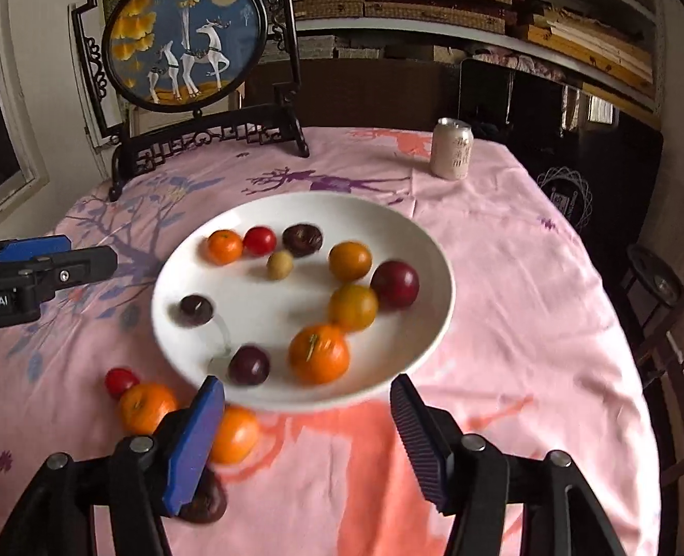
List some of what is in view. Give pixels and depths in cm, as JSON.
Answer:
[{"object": "drink can", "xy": [452, 148], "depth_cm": 44.0}, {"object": "dark stand", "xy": [190, 40], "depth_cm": 40.7}, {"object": "tangerine", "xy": [146, 407], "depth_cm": 16.7}, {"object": "white plate", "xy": [433, 273], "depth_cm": 27.1}, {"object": "red tomato", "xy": [121, 380], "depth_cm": 18.8}]

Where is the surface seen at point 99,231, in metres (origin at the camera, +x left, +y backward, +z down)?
(0.385, -0.399, -0.083)

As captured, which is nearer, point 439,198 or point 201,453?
point 201,453

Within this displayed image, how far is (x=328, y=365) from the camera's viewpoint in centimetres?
19.3

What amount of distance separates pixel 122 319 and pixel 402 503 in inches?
11.60

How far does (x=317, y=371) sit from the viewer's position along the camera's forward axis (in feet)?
0.63

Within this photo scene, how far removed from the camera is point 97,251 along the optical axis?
131 millimetres

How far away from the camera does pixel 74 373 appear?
0.685 feet

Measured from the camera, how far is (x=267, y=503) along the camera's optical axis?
15.5 centimetres

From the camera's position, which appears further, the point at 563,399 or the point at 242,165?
the point at 242,165

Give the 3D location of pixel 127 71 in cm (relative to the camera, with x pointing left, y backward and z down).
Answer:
(37.6, -39.2, -39.4)

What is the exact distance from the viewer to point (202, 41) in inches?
16.43

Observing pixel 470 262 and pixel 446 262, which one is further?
pixel 470 262

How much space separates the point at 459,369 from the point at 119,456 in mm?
223

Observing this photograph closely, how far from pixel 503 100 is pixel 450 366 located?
110.6 cm

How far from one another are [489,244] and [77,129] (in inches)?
64.86

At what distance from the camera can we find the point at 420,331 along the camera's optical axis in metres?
0.23

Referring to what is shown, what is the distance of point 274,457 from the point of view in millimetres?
179
